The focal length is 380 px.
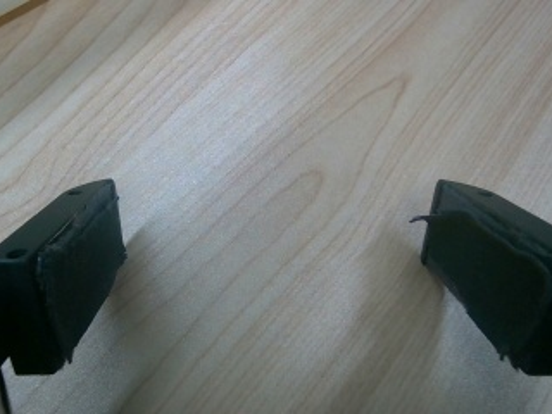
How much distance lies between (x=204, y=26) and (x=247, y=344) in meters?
0.11

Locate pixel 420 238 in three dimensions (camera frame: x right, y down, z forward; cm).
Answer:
(3.9, 0.9, 10.7)

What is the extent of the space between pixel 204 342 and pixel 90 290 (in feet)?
0.10

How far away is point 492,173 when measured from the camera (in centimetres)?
11.8

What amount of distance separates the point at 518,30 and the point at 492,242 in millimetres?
113

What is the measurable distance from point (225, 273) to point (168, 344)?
0.02 meters

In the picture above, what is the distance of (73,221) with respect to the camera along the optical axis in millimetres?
68

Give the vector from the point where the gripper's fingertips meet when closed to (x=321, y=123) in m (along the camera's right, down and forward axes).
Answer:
(0.014, -0.029, 0.009)

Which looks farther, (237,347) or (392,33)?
(392,33)

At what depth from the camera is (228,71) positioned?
0.13m

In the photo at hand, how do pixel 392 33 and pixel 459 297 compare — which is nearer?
pixel 459 297

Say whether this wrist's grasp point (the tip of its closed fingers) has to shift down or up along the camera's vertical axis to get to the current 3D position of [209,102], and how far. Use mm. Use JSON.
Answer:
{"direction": "up", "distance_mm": 36}

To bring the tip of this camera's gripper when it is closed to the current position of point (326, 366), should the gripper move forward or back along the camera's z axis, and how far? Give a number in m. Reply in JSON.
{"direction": "back", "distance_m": 0.021}

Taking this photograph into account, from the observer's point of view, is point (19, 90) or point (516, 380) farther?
point (19, 90)

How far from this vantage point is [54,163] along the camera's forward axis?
0.350ft

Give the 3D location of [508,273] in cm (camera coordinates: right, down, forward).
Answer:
(4.2, 1.2, 7.1)

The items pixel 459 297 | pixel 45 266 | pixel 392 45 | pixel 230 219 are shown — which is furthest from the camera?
pixel 392 45

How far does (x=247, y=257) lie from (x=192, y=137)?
1.66 inches

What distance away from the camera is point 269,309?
95mm

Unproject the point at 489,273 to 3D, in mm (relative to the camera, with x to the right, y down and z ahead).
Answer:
(41, 13, 75)

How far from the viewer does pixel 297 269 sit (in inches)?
3.94

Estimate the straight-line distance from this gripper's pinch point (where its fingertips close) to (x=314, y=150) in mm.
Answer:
22

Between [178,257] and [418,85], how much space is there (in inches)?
3.83

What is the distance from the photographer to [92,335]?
8.8cm

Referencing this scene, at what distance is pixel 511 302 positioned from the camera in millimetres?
70

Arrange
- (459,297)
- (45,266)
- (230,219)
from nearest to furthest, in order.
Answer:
(45,266) < (459,297) < (230,219)

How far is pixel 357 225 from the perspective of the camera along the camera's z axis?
0.11m
